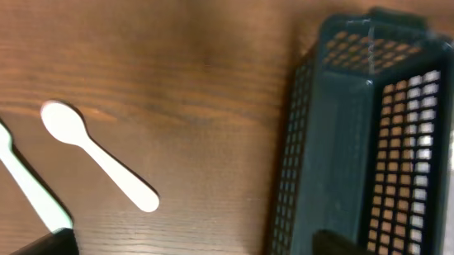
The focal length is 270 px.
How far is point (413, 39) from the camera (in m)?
0.231
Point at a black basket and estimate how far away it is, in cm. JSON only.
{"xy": [363, 177], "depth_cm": 30.2}
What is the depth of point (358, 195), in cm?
30.1
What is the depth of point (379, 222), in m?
0.273
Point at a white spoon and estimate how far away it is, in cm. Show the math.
Location: (63, 124)
Endpoints: (44, 103), (151, 210)
Size in pixels = √((151 − 44)² + (210 − 103)²) = 151 px
Actual size ≈ 16.1 cm
Depth = focal length × actual size / size in pixels = 270 × 16.1 / 151 = 28.8 cm
